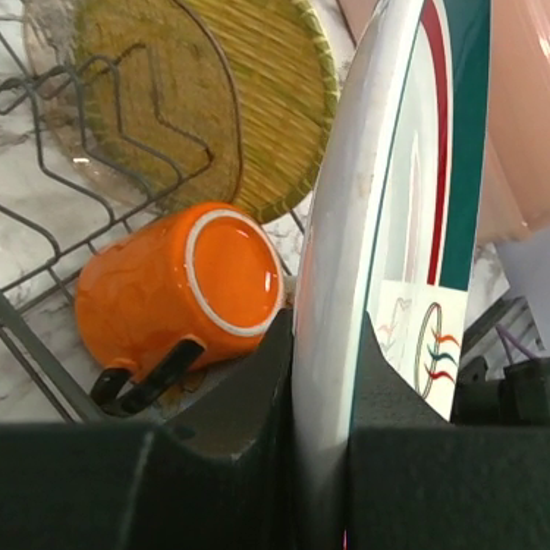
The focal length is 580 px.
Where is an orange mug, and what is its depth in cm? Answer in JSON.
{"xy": [182, 295], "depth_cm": 27.6}
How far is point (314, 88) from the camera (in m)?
0.319
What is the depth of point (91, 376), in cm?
33.7
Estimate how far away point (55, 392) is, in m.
0.320
